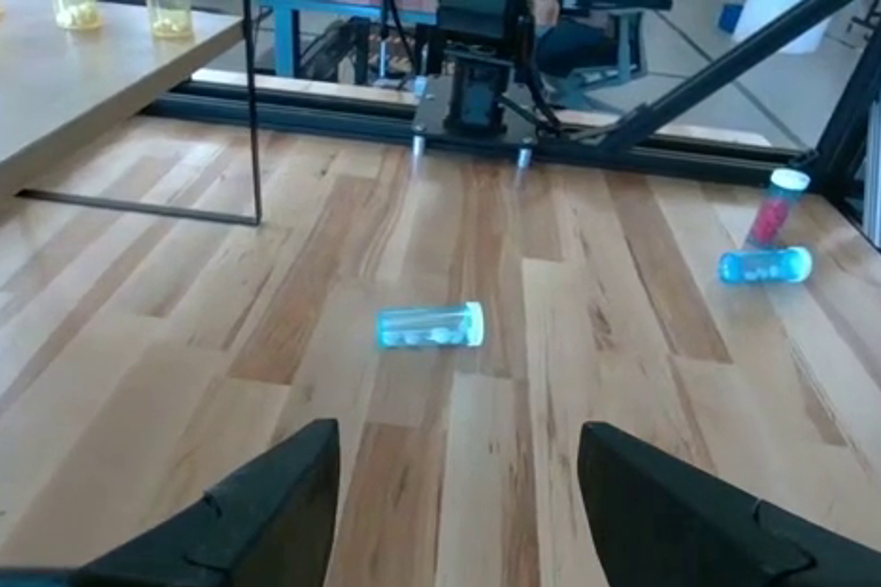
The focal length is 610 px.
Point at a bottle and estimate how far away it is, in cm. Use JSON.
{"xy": [748, 265], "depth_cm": 45.7}
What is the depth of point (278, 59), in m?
1.588
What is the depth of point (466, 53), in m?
0.586
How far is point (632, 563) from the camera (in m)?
0.087
